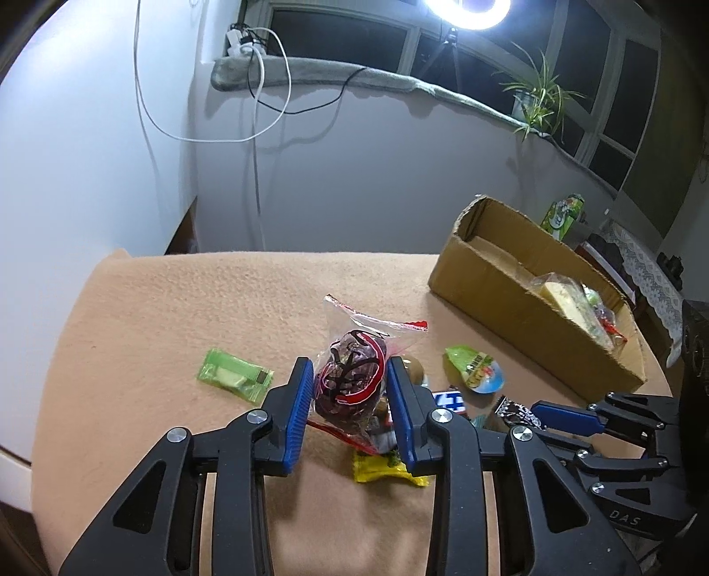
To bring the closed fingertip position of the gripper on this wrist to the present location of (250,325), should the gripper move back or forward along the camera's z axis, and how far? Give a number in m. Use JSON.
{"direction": "forward", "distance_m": 0.053}

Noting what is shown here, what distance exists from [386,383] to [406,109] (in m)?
0.597

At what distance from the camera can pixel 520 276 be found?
0.967 feet

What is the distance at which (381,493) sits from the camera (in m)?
0.121

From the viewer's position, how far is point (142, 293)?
17.9 centimetres

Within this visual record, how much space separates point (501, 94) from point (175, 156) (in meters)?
0.826

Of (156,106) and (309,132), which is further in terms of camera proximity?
(309,132)

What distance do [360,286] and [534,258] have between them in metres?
0.248

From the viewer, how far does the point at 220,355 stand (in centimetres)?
15.9

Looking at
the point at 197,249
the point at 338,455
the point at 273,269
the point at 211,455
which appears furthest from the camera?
the point at 197,249

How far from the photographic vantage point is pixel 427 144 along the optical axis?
0.561 meters

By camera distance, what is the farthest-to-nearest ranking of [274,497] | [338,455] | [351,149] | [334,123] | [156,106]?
[351,149], [334,123], [156,106], [338,455], [274,497]

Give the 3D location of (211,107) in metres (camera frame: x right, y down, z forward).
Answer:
(-0.285, -0.386, 0.409)

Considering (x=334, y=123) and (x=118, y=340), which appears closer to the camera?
(x=118, y=340)

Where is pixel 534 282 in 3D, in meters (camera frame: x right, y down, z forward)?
(0.231, -0.015, 0.285)

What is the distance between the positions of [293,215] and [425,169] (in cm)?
34.9

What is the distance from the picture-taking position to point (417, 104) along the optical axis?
1.589 feet

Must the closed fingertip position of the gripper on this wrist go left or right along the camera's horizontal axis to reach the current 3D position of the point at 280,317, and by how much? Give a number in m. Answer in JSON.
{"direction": "left", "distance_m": 0.050}

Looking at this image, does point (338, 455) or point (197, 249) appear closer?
point (338, 455)

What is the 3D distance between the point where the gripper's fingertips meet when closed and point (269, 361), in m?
0.065

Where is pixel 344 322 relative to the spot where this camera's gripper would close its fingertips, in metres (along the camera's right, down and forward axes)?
(-0.002, -0.021, 0.002)

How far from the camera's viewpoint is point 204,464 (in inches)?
2.40

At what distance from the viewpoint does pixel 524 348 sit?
206mm

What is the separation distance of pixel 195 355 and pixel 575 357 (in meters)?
0.297

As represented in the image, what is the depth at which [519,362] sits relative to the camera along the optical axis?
205mm

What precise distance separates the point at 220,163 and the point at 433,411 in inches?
24.68

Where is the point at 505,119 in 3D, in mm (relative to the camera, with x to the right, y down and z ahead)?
(408, -458, 517)
